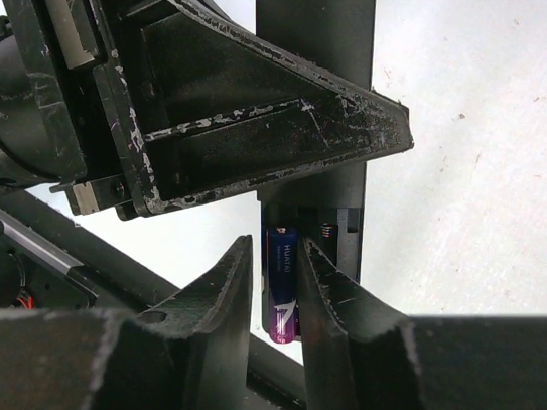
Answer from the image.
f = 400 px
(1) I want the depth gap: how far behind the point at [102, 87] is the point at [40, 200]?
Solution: 30.8 centimeters
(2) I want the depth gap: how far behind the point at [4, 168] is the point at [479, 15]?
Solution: 17.9 centimeters
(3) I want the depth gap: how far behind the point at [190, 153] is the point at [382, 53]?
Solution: 21.2 centimeters
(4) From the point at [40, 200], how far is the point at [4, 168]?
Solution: 32.0 centimeters
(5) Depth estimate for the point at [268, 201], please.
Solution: 14.9 centimeters
